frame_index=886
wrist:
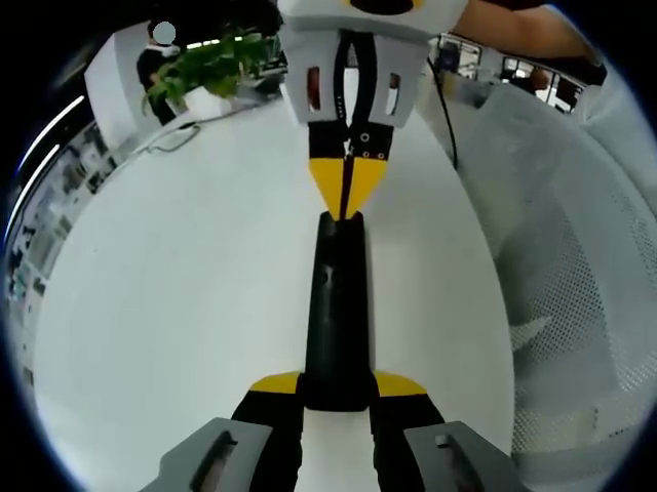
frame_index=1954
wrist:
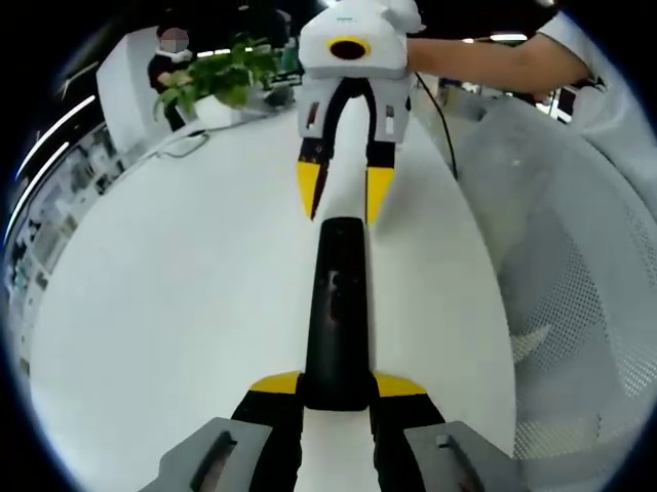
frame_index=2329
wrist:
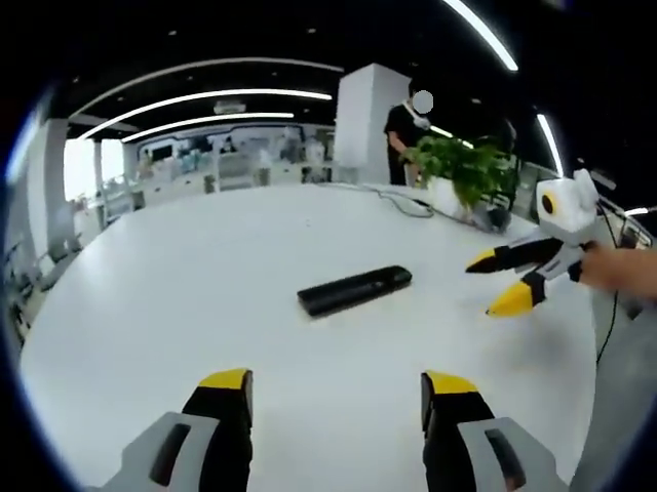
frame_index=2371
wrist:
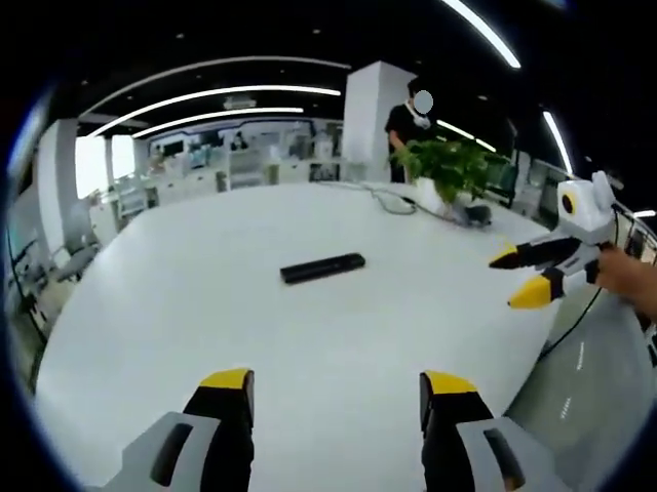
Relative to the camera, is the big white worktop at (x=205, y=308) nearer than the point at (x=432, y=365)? No
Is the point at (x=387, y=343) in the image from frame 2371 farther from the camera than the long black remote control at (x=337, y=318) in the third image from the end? Yes
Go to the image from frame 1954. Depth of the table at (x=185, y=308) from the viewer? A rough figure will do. About 16cm
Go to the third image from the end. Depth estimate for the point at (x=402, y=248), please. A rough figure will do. About 19cm
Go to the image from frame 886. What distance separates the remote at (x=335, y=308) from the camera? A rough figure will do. About 14cm
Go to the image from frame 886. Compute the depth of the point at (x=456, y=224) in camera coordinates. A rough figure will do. About 19cm
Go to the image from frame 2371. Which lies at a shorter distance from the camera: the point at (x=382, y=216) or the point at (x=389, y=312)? The point at (x=389, y=312)
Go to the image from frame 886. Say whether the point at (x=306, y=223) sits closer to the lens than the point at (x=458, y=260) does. No
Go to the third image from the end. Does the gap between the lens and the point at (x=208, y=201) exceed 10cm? Yes
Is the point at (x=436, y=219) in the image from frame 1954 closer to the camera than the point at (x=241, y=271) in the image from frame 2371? Yes
